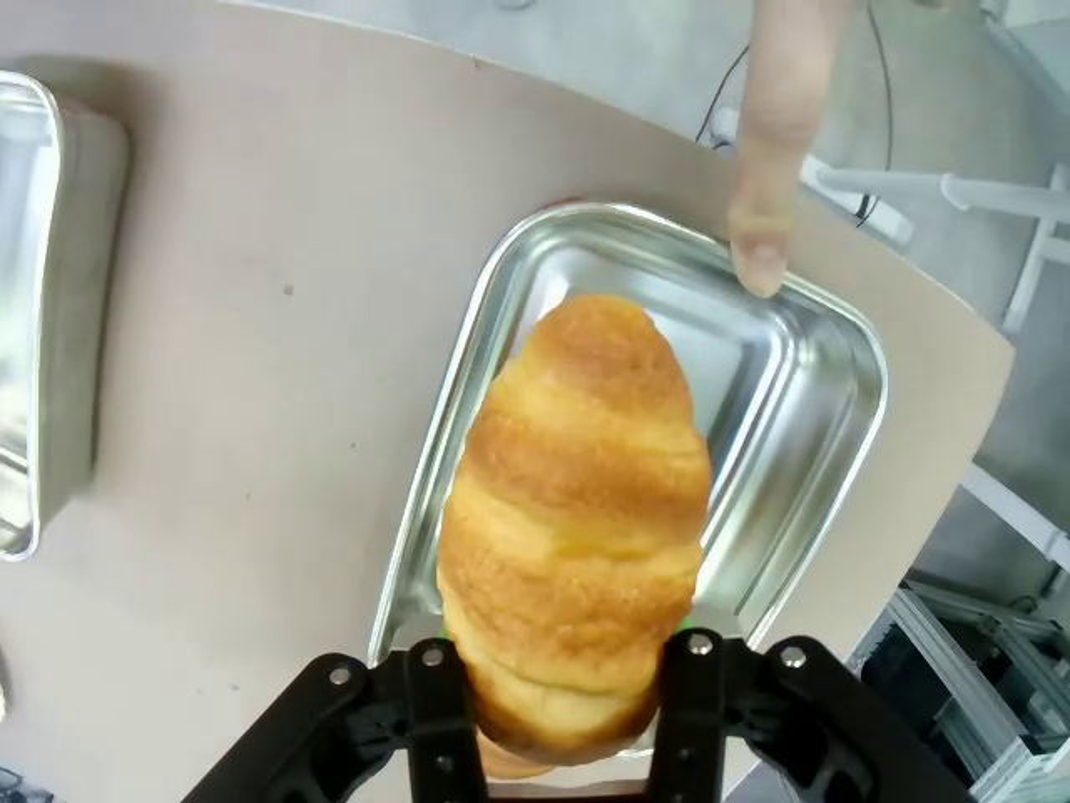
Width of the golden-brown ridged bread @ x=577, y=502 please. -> About 4.8 cm
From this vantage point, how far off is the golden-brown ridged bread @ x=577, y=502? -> About 9.4 cm
